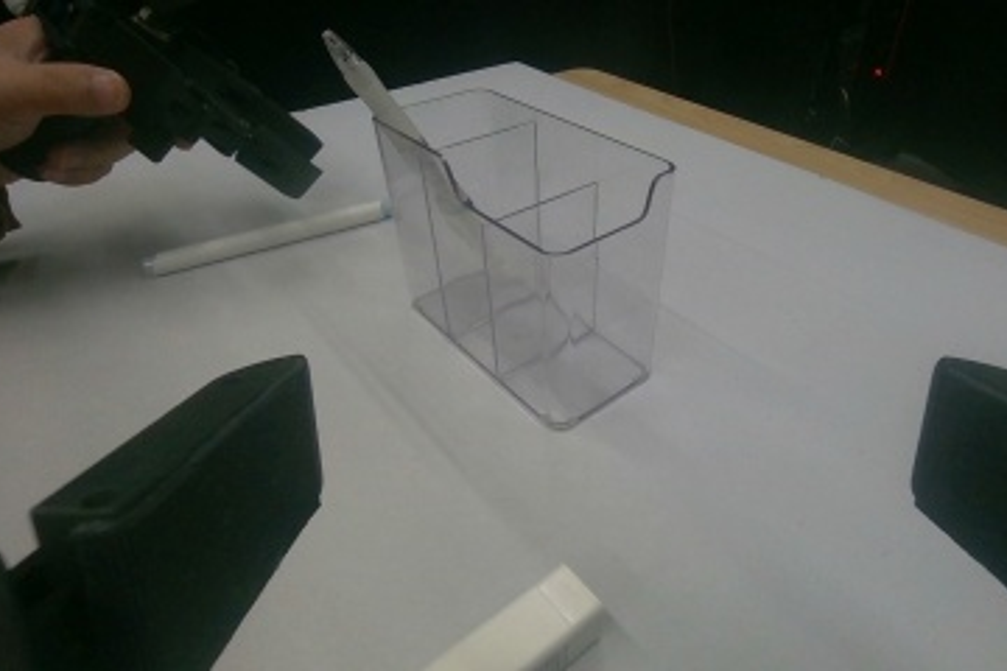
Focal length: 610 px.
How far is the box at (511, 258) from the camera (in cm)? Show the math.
Actual span ≈ 12.2 cm
Endpoints: (497, 377), (529, 108)
Span in the image = sqrt((529 - 497)^2 + (377 - 108)^2) = 271 px
Depth = focal length * actual span / span in the image = 610 * 12.2 / 271 = 27.5 cm
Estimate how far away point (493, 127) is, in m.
0.294
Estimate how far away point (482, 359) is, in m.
0.279
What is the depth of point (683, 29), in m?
1.509
